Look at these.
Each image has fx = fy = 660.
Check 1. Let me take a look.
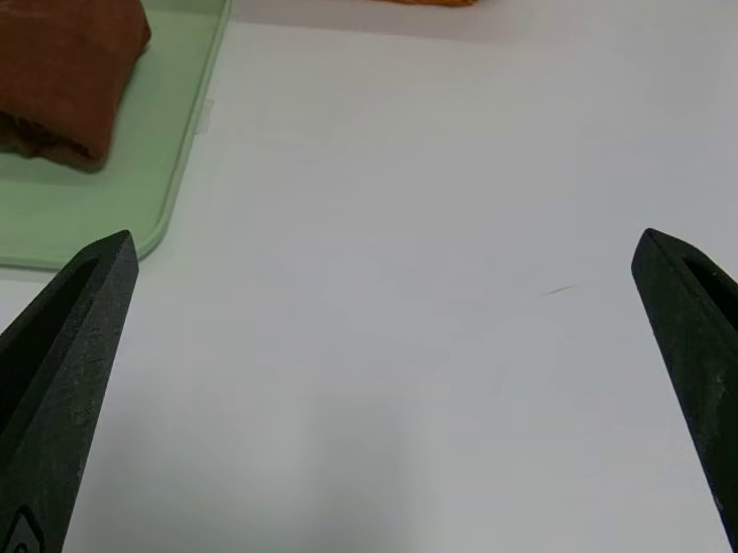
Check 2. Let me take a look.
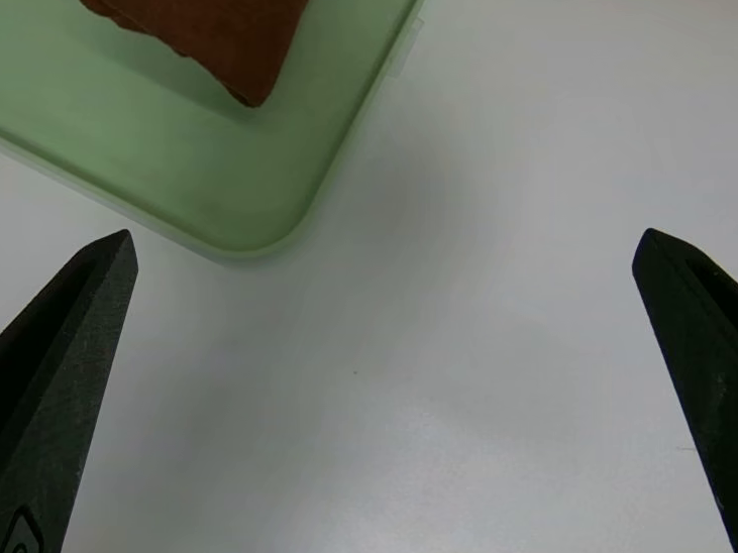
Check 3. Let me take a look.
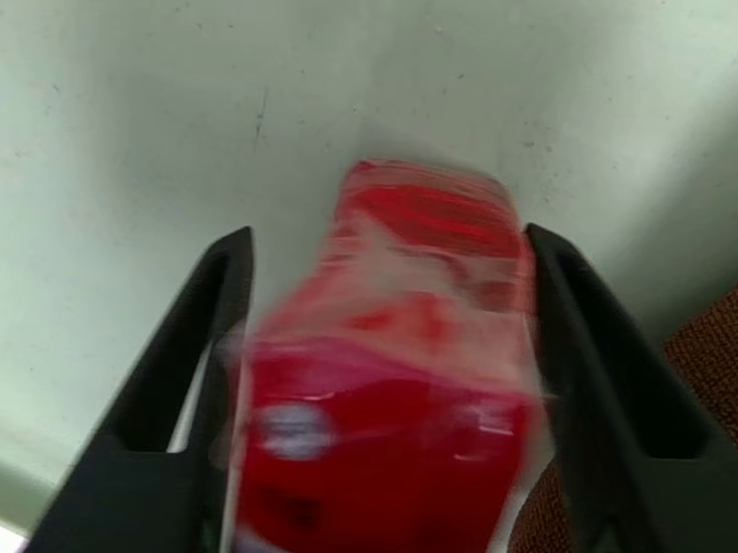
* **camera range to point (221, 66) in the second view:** 25.8 centimeters
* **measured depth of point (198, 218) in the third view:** 14.7 centimeters
